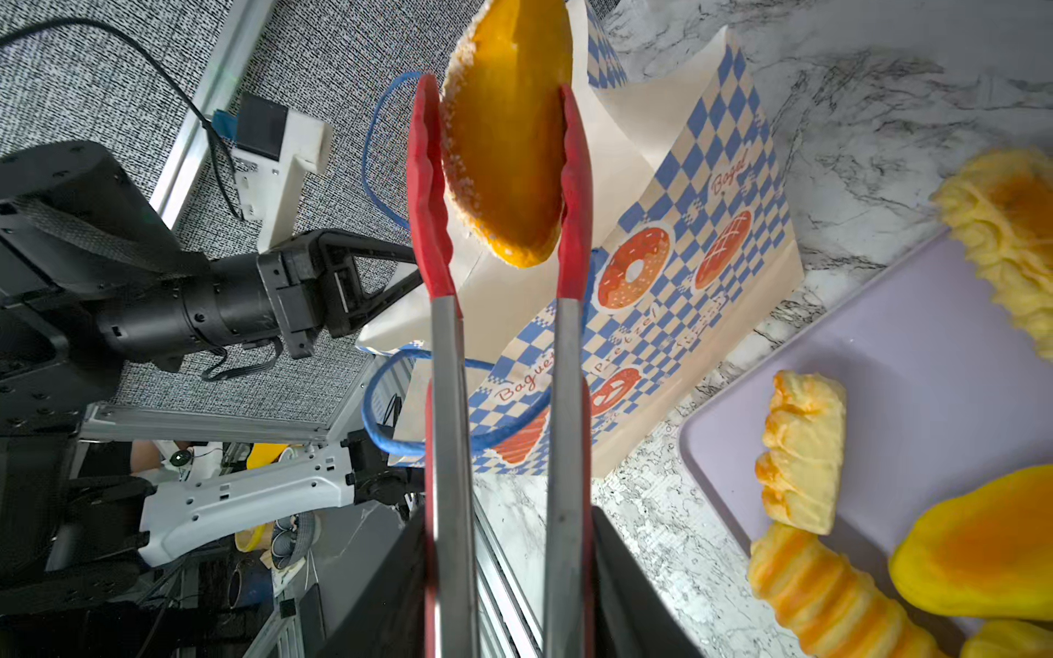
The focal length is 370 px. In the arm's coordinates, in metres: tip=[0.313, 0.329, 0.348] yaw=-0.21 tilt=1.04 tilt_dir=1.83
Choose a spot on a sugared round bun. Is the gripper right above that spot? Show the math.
Sugared round bun: pixel (508, 143)
Spot straight below the gripper: (726, 495)
Gap right in the picture ≈ 0.016 m (measured parallel to the ground, though from here the point appears left of the landing spot)
Gap up in the picture ≈ 0.097 m
Picture right, in the arm's axes = (cos(yaw), sin(yaw)) = (cos(-0.21), sin(-0.21)) = (0.978, -0.208)
Picture up, in the arm's axes = (-sin(yaw), cos(yaw)) = (0.208, 0.978)
Move = gap right · picture right + gap up · picture up = 0.016 · (0.978, -0.208) + 0.097 · (0.208, 0.978) = (0.036, 0.092) m
Goal = tip + move = (0.313, 0.329) + (0.036, 0.092) = (0.349, 0.421) m
Length of the move = √(0.036² + 0.092²) = 0.099 m
Lined up (within 0.02 m)? 0.099 ≥ 0.02, so no
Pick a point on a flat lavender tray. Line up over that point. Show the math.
Flat lavender tray: pixel (911, 352)
Spot straight below the gripper: (726, 495)
Gap right in the picture ≈ 0.151 m
Gap up in the picture ≈ 0.097 m
Picture right, in the arm's axes = (cos(yaw), sin(yaw)) = (cos(-0.21), sin(-0.21)) = (0.978, -0.208)
Picture up, in the arm's axes = (-sin(yaw), cos(yaw)) = (0.208, 0.978)
Move = gap right · picture right + gap up · picture up = 0.151 · (0.978, -0.208) + 0.097 · (0.208, 0.978) = (0.168, 0.063) m
Goal = tip + move = (0.313, 0.329) + (0.168, 0.063) = (0.481, 0.392) m
Length of the move = √(0.168² + 0.063²) = 0.179 m
Lined up before moving (within 0.02 m)? 0.179 ≥ 0.02, so no
